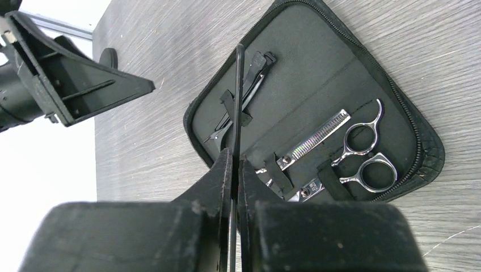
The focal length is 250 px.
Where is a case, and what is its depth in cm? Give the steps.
Location: (324, 77)
Edges: (262, 168), (381, 67)
Apparent span = √((381 - 262)² + (168 - 67)²) = 156 px
Actual span ≈ 14.2 cm
Depth = focal length × actual span / apparent span = 250 × 14.2 / 156 = 22.8 cm
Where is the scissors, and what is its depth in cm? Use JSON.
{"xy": [311, 189], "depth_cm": 21.7}
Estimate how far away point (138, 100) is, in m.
0.515
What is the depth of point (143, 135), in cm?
49.2
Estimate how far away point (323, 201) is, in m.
0.210
